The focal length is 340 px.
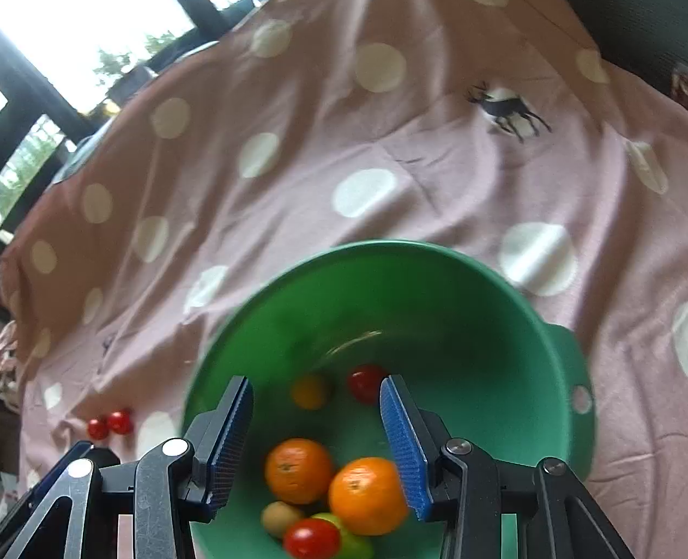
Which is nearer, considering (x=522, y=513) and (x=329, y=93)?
(x=522, y=513)

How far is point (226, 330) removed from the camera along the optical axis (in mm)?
196

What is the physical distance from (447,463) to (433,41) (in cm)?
42.3

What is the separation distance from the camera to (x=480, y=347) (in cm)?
17.9

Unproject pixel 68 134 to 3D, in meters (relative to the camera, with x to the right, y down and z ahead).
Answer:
(-0.911, -0.514, 0.773)

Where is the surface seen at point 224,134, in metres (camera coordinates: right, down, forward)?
(-0.166, -0.209, 0.425)

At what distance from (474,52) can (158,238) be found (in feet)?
1.579

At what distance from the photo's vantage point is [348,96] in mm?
381

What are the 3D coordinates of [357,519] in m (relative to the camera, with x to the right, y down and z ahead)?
(0.009, 0.123, 0.142)

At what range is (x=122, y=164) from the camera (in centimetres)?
43.5

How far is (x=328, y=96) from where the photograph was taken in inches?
15.40

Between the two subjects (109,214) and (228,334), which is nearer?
(228,334)

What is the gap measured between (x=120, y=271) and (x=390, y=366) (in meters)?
0.429

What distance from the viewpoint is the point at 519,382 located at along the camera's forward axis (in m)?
0.152

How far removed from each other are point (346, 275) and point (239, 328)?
0.244 feet

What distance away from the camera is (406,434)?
0.082 meters

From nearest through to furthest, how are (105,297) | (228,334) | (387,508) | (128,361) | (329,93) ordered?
(387,508) < (228,334) < (128,361) < (329,93) < (105,297)

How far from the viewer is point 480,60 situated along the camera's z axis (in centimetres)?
31.3

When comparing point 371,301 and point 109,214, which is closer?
point 371,301

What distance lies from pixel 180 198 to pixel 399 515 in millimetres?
454

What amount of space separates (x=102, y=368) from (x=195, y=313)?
6.53 inches

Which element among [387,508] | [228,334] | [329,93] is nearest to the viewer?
[387,508]

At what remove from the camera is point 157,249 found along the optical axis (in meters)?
0.418
